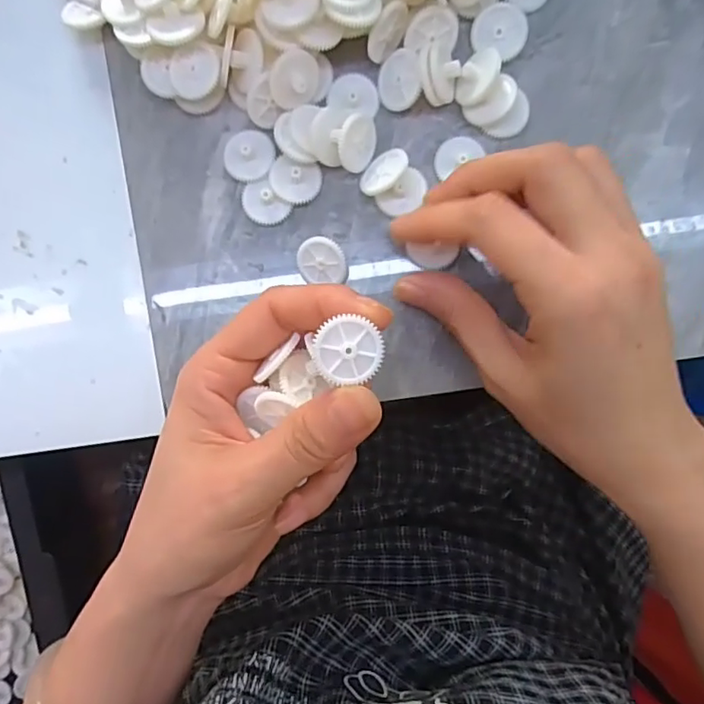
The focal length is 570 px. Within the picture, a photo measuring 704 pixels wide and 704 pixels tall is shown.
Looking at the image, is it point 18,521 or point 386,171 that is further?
point 18,521

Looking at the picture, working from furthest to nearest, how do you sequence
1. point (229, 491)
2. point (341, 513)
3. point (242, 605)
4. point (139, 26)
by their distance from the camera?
point (341, 513)
point (242, 605)
point (139, 26)
point (229, 491)

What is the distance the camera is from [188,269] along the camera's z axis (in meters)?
0.25

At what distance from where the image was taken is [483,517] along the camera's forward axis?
1.222 feet

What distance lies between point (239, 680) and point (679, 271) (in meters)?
0.25

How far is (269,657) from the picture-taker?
0.22m

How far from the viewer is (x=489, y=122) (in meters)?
0.24

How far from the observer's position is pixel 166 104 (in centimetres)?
24.9

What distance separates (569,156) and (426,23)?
83 mm

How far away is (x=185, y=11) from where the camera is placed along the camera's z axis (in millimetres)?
225

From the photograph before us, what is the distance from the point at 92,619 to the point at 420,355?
16.8cm

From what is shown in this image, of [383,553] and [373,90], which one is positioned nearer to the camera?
[373,90]

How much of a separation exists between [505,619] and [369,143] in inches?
10.56

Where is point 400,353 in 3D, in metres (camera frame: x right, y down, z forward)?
(0.021, 0.001, 0.249)

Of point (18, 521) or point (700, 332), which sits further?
point (18, 521)

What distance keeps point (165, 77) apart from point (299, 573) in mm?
258

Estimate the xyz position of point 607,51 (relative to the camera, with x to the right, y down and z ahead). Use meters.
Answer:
(0.107, -0.125, 0.245)

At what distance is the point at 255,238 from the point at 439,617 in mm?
207

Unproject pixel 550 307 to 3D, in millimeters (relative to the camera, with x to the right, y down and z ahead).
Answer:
(66, -14, 188)

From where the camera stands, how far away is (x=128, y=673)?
213mm

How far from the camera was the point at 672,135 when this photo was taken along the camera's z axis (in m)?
0.24

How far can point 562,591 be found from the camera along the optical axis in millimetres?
355

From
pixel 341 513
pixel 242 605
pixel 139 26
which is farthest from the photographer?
pixel 341 513
